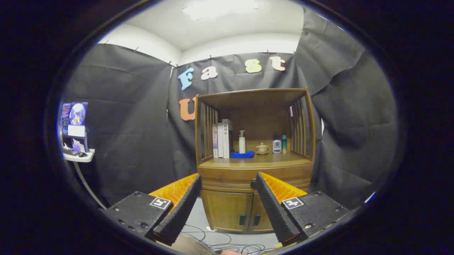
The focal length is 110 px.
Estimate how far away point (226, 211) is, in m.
0.468
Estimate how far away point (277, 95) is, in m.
0.580
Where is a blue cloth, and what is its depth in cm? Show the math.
Position in the image: (237, 155)
Edge pixels: (230, 155), (254, 154)
Size in the image = sqrt((254 - 230)**2 + (155 - 154)**2) = 24 px
True size ~ 18.2 cm
Distance from the camera = focal length * true size / size in the image = 110 * 18.2 / 24 = 83.4 cm
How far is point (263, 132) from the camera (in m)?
0.950
